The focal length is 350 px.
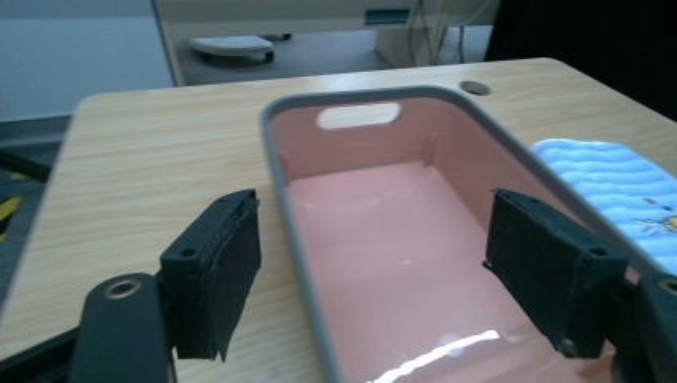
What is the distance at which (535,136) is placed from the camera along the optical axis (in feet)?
1.469

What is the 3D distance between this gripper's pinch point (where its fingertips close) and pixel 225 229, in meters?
0.050

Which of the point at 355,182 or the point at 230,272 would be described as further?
the point at 355,182

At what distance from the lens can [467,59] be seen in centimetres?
182.1

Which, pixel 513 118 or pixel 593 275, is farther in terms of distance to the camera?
pixel 513 118

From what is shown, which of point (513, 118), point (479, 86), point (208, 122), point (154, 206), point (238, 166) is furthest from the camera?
point (479, 86)

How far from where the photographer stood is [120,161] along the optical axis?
1.154ft

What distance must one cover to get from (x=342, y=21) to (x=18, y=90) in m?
1.173

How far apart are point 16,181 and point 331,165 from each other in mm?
1207

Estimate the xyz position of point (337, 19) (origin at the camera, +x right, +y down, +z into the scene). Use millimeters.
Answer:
(3, -711, 1433)

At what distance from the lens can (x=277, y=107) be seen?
0.290 meters

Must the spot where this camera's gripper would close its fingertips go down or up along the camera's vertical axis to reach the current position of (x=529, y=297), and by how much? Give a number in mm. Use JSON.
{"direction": "down", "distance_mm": 19}

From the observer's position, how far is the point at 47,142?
48.32 inches

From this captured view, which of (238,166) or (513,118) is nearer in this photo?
(238,166)

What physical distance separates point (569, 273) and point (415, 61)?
1.850 metres

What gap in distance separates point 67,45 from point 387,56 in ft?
4.916

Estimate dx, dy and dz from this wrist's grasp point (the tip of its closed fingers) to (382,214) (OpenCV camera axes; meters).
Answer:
(0.031, 0.016, 0.210)

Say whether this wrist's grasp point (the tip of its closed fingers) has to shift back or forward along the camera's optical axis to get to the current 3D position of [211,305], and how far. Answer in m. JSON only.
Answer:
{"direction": "back", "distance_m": 0.045}

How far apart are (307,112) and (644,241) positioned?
31.5cm

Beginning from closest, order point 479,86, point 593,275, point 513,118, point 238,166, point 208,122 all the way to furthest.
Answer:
point 593,275 → point 238,166 → point 208,122 → point 513,118 → point 479,86

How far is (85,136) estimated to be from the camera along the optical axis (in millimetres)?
378

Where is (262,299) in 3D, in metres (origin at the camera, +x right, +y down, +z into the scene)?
(-0.055, 0.080, 0.254)

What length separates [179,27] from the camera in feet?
4.066

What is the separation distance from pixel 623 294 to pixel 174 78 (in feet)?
4.908

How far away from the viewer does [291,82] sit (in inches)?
20.02

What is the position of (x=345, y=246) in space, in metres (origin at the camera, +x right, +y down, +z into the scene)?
(0.007, 0.047, 0.292)

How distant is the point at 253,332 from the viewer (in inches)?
9.27
